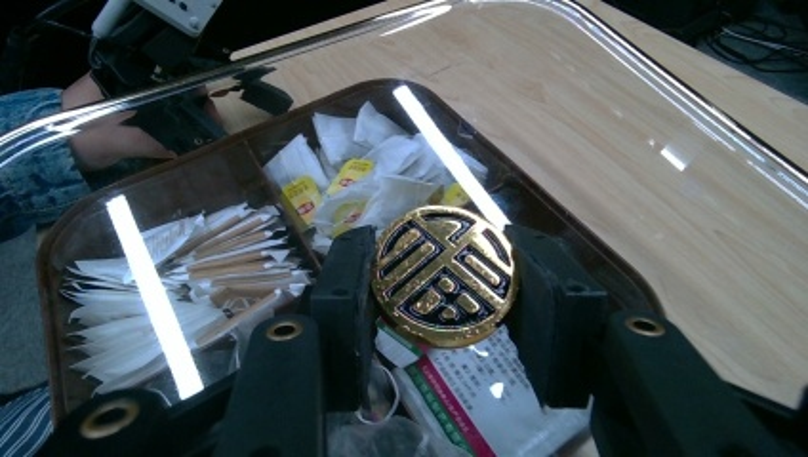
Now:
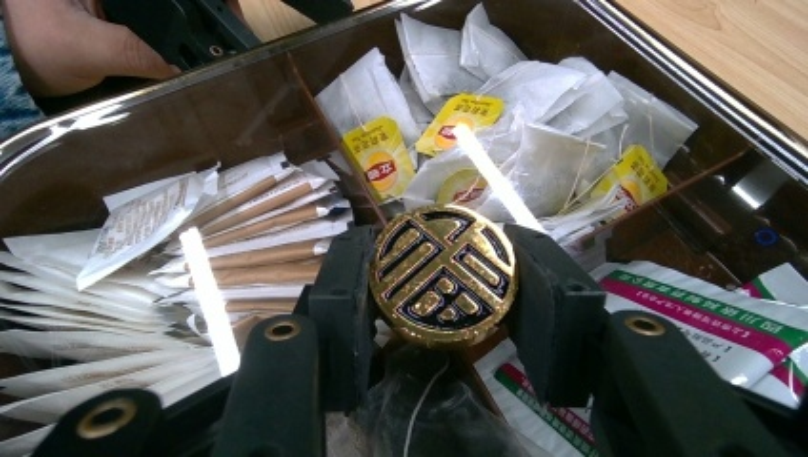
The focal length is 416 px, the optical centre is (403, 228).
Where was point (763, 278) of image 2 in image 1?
hidden
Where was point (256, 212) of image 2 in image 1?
[228, 236]
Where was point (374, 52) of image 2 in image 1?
[299, 136]
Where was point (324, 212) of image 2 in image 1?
[270, 234]
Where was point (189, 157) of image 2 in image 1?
[184, 208]
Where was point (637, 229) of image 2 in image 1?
hidden
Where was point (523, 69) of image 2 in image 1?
[390, 141]
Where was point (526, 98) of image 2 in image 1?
[386, 159]
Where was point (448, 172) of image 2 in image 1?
[337, 205]
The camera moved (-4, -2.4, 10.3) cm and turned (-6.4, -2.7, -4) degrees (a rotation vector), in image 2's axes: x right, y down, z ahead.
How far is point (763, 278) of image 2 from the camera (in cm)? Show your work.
Match in image 1: hidden, so can't triangulate
Depth by eye ≈ 14.5 cm
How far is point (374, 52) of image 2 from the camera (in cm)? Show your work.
Match in image 1: (299, 136)
Lens distortion: small
Corrected for the turn = (299, 136) rotated by (6.4, 2.7, 4) degrees = (325, 80)
Shift in x = 325 − 374 = -49 px
Pixels from centre = 325 − 403 = -78 px
Depth = (focal length × move right − pixels from centre × move ahead) / shift = (416 × (-4) − (-78) × 10.3) / (-49) = (-1664 − (-803.4)) / (-49) = -860.6 / (-49) = 17.6 cm
